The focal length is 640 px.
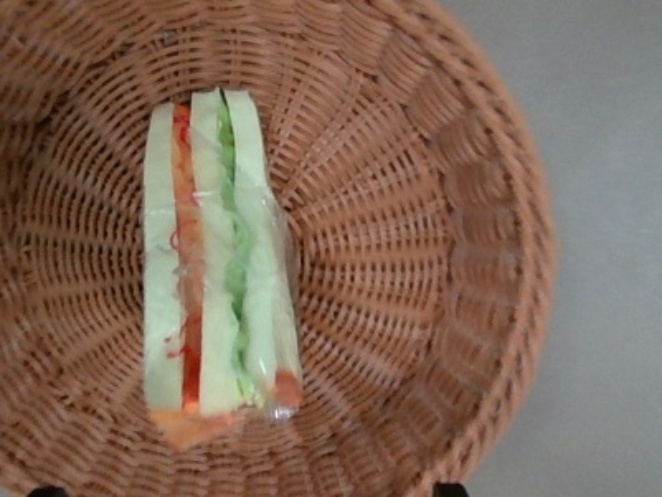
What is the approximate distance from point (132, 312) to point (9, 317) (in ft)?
0.193

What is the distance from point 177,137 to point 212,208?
0.036 m

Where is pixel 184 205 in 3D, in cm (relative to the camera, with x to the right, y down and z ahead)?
(-6.4, -1.9, 28.1)

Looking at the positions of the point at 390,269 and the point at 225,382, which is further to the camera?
the point at 390,269

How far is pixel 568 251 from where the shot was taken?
32.1 cm

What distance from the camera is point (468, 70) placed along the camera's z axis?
25.7cm

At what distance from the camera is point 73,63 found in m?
0.292

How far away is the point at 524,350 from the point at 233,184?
14.8 centimetres

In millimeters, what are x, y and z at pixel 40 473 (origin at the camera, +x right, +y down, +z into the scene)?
(-135, 105, 300)

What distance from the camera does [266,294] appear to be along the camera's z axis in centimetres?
27.5

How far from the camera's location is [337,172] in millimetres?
308

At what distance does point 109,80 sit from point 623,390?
0.303 m

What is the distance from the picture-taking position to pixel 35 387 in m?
0.315

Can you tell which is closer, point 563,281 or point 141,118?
point 141,118

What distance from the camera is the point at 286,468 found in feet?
1.063

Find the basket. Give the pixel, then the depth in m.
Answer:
(468, 332), 0.305 m

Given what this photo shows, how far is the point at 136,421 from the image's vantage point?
0.327m

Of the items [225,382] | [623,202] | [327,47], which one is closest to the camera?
[225,382]
